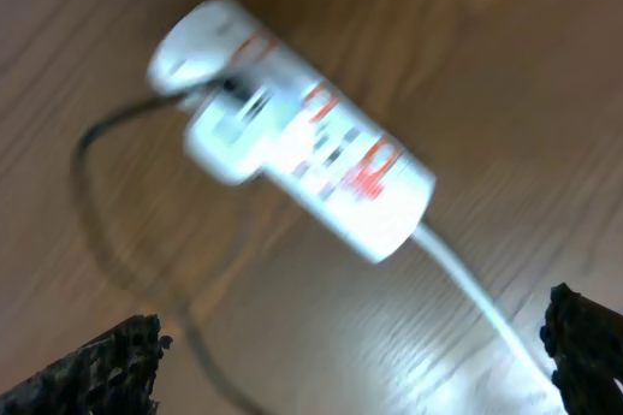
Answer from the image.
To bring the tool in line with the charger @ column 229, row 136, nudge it left.
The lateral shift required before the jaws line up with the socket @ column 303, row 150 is 0.022 meters left.
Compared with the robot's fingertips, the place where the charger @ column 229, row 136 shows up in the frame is higher.
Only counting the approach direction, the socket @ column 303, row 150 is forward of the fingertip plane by 0.175 meters.
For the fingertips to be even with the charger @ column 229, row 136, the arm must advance 0.151 meters.
